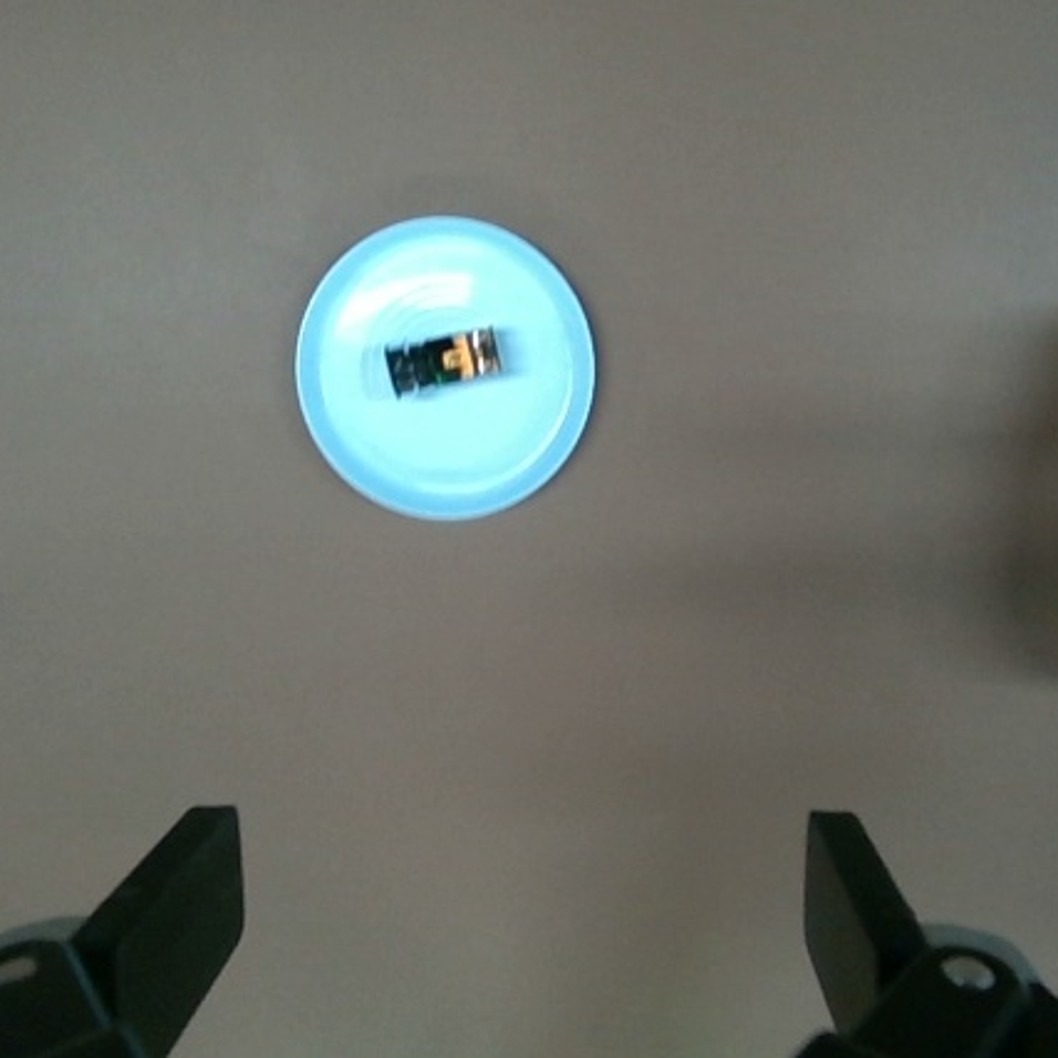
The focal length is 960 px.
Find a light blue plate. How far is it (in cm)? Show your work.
Position in the image: (459, 452)
Edges: (444, 219), (444, 519)
Size in pixels = 519 - 219 = 300 px
Actual size ≈ 18.6 cm
Distance = focal length · actual size / size in pixels = 960 · 18.6 / 300 = 59.5 cm
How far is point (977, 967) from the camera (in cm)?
10.5
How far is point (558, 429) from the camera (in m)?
0.608
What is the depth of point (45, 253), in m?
0.597
